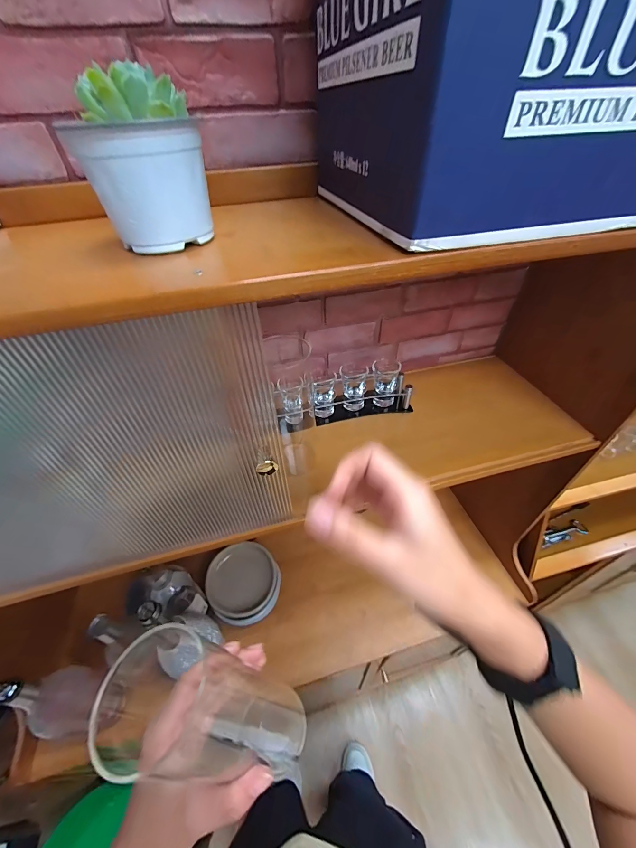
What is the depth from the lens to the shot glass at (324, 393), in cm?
50.0
